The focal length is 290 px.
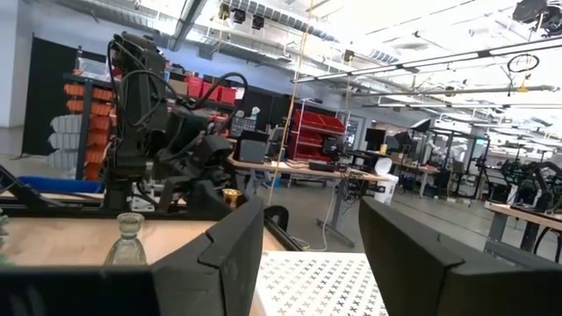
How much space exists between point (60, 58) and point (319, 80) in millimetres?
4156

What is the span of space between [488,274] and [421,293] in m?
0.02

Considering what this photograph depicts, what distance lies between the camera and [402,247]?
2.91 inches

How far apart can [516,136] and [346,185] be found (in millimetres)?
4260

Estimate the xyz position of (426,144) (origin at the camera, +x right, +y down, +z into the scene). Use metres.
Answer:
(2.901, -0.310, 5.707)

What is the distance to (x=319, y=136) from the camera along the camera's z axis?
5.23 meters

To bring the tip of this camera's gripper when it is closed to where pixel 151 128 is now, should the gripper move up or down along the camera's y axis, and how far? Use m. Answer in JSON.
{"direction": "up", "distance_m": 0.078}

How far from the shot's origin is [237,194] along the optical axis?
17.99 inches

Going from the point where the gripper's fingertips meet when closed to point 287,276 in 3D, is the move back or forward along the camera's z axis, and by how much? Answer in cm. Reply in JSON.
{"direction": "forward", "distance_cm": 16.4}

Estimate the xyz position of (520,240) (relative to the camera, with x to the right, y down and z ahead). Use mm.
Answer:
(2013, 678, 2386)

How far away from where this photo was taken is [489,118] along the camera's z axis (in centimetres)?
540.1

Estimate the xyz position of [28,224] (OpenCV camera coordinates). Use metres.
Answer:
(-0.499, 0.127, 0.556)

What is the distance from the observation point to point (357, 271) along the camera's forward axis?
1.012ft

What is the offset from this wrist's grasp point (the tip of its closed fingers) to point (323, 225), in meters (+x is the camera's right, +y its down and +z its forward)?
(0.482, 0.757, 3.274)

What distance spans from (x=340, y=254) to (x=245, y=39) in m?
5.21

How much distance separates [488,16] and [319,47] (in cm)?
260.5

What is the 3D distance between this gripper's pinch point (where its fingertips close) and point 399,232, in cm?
3.9

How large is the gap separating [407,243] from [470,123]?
6623mm

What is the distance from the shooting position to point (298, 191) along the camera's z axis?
199.01 inches

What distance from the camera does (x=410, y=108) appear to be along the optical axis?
5.81 meters

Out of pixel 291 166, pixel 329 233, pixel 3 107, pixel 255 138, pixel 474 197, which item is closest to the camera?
pixel 255 138

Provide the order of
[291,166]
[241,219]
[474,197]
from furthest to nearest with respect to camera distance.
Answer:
[474,197] > [291,166] > [241,219]

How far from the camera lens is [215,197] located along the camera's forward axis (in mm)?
425

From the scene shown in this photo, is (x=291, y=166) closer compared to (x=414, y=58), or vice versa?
(x=291, y=166)

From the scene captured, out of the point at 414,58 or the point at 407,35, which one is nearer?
the point at 407,35

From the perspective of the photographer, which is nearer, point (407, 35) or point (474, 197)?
point (407, 35)

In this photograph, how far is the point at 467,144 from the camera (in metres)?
5.55
